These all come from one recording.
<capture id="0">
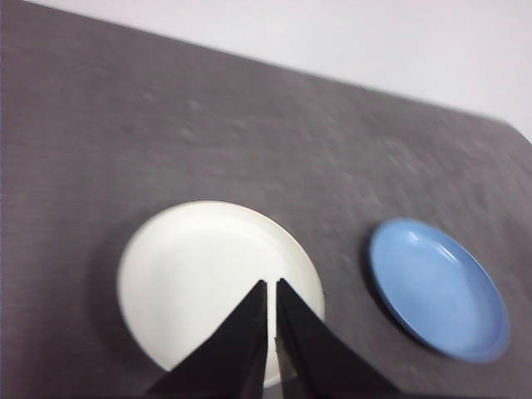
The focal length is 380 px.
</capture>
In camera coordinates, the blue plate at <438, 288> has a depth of 51 centimetres.
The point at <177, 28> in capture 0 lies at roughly 67 centimetres from the camera.
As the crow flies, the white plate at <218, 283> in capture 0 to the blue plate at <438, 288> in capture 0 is 30 centimetres.
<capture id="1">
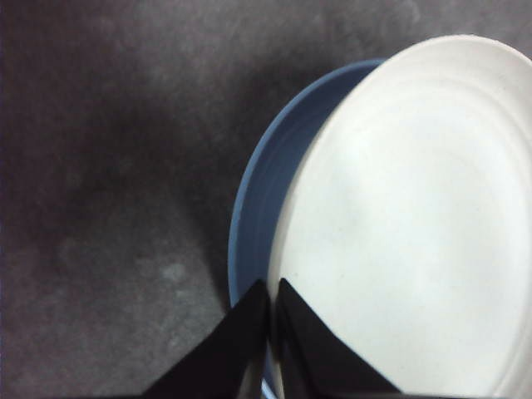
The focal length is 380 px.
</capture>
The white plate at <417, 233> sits 17 centimetres from the camera.
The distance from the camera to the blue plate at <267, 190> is 17 centimetres.
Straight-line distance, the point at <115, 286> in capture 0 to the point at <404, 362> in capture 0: 31 centimetres.
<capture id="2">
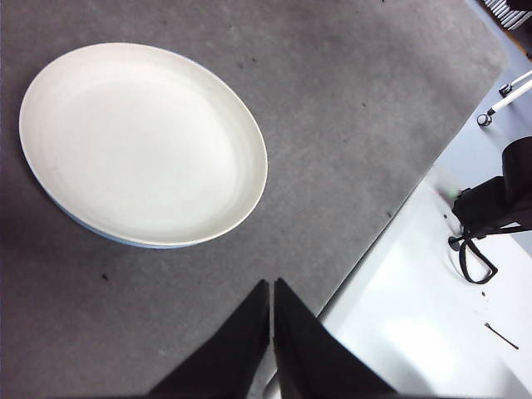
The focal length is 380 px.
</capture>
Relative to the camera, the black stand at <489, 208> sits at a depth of 47 centimetres.
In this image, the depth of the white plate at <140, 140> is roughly 34 centimetres.
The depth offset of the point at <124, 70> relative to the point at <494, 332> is -10 centimetres.
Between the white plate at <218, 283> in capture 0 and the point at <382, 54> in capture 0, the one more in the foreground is the white plate at <218, 283> in capture 0.
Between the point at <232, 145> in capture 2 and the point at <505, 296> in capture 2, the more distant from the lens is the point at <505, 296> in capture 2.
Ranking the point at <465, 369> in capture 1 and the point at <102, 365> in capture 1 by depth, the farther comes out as the point at <465, 369> in capture 1.
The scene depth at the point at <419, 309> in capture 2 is 42 centimetres.
